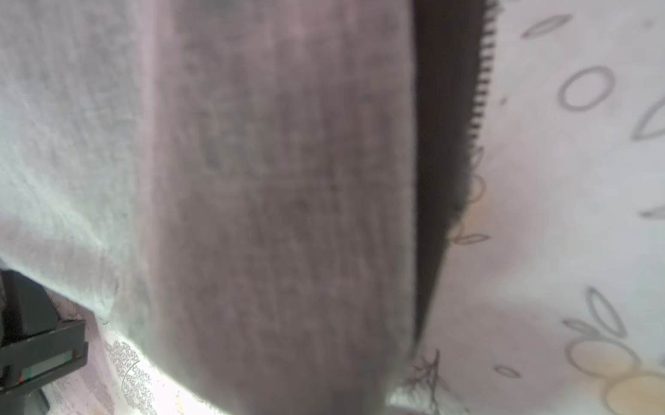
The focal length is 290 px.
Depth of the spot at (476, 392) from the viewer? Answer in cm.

8.0

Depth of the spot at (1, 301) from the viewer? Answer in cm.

12.5

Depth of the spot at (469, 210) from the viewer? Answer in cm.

6.5

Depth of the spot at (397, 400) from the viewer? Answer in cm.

9.1

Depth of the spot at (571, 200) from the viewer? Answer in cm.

5.8

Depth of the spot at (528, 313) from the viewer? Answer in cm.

6.8

